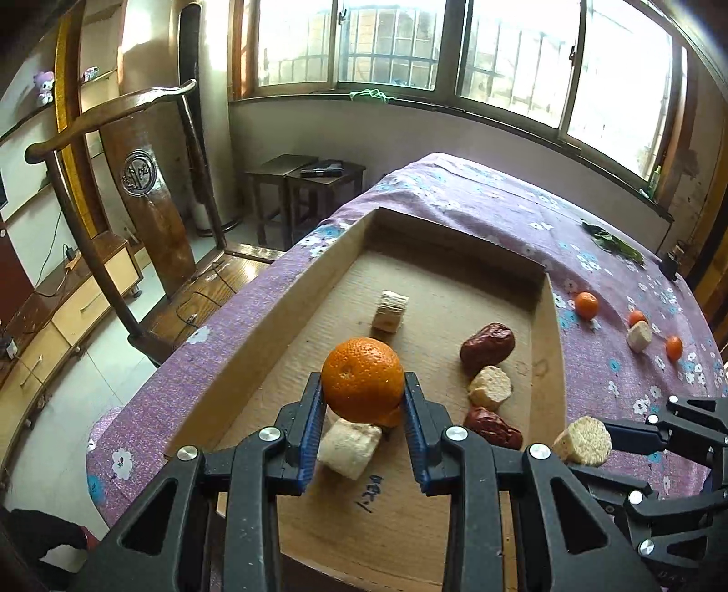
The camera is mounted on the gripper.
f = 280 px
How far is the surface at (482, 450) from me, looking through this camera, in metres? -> Approx. 0.069 m
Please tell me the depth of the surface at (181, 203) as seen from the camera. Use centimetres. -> Approx. 153.7 cm
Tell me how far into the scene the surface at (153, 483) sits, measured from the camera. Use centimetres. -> Approx. 4.8 cm
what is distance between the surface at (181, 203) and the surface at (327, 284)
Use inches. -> Approx. 75.4 in
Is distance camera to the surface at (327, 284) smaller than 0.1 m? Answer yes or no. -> No
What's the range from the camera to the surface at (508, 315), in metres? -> Approx. 0.253 m
